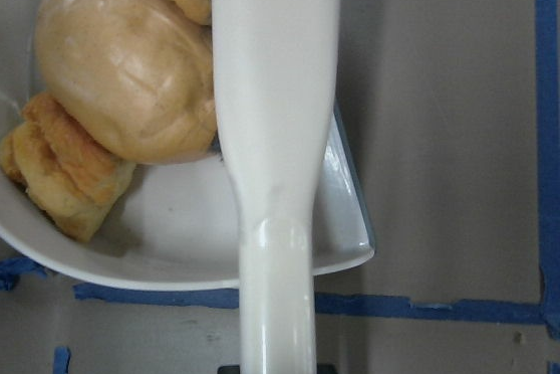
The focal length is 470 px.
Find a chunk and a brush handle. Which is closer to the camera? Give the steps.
Chunk: at (63, 171), depth ~ 21.0 cm
Brush handle: at (274, 186), depth ~ 14.5 cm
Comparison: 14.5 < 21.0
Closer: brush handle
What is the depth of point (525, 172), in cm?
21.4
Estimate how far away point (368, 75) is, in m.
0.228
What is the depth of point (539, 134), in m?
0.214
